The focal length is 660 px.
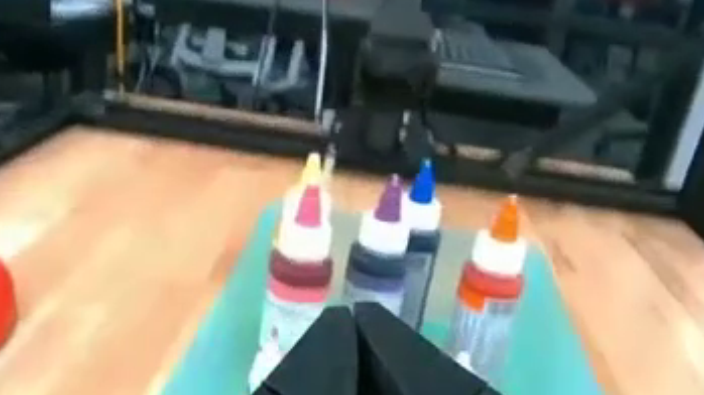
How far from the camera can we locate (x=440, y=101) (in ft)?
3.554

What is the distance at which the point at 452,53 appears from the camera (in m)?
1.169

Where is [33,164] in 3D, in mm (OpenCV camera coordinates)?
(-318, -34, 627)

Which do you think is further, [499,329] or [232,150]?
[232,150]

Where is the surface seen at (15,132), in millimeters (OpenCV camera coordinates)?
(-349, -68, 650)

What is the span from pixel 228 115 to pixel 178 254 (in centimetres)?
39.5

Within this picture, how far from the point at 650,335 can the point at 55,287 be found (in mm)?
433

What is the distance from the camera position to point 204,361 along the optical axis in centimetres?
37.8

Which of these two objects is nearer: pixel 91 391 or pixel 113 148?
pixel 91 391

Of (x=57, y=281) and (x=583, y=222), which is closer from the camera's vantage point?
(x=57, y=281)

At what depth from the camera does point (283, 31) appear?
3.592ft

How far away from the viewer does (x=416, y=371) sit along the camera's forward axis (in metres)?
0.078

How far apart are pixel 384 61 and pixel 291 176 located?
0.522 feet

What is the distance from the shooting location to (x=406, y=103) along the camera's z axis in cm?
73.8

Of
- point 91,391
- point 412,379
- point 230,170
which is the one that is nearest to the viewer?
point 412,379

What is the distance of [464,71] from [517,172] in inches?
14.08

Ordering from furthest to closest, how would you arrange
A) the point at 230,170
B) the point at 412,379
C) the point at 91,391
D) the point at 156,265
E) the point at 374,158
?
the point at 374,158, the point at 230,170, the point at 156,265, the point at 91,391, the point at 412,379

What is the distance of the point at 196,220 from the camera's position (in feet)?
1.853

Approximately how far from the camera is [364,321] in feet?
0.313

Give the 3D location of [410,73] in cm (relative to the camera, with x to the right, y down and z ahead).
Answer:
(6.1, -13.3, 71.7)

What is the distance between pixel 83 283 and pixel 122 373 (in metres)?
0.109

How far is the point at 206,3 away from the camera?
1091mm

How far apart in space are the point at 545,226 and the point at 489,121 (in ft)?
1.405
